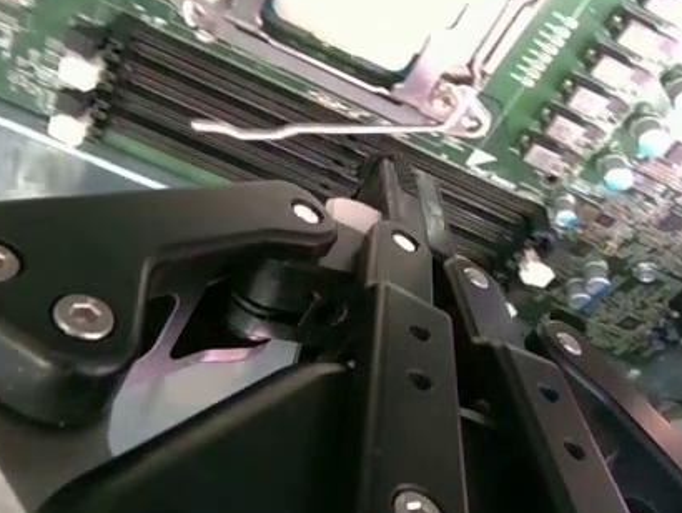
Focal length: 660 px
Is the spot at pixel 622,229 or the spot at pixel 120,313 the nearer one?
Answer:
The spot at pixel 120,313.
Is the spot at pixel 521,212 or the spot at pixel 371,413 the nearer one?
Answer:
The spot at pixel 371,413.
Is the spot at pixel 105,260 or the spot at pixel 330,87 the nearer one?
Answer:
The spot at pixel 105,260.
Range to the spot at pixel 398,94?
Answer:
~7.2 inches.
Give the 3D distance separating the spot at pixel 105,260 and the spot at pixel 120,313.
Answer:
~0.4 inches.
